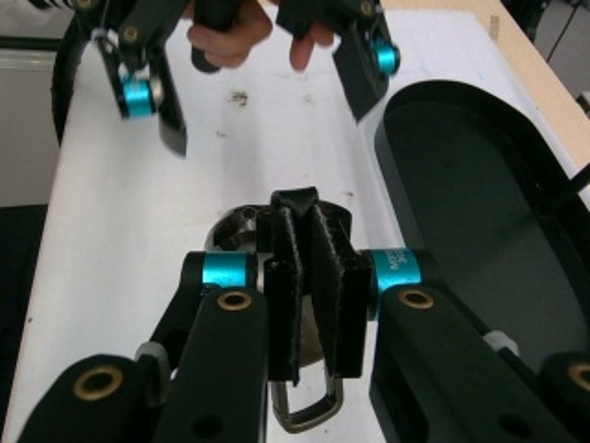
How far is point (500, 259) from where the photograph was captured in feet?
1.163

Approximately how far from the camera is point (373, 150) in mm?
403

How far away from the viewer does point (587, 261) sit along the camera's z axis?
35.6 cm

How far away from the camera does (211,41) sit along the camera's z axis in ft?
0.728

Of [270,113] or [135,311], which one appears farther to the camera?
[270,113]

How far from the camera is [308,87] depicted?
17.35 inches

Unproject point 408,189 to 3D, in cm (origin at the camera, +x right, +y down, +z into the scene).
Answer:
(10.3, -3.0, 37.9)

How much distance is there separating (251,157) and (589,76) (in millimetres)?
1906

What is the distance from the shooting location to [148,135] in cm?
36.8

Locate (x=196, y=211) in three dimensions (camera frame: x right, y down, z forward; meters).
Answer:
(-0.084, -0.009, 0.332)

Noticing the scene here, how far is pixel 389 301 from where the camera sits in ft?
0.237

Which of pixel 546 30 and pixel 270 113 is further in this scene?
pixel 546 30

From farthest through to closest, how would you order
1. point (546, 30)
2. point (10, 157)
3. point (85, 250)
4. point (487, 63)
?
1. point (546, 30)
2. point (10, 157)
3. point (487, 63)
4. point (85, 250)

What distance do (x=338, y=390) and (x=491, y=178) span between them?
1.195 feet

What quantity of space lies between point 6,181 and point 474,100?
1228 mm

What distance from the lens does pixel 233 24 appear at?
228mm

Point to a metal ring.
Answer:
(306, 408)

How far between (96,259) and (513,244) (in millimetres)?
348
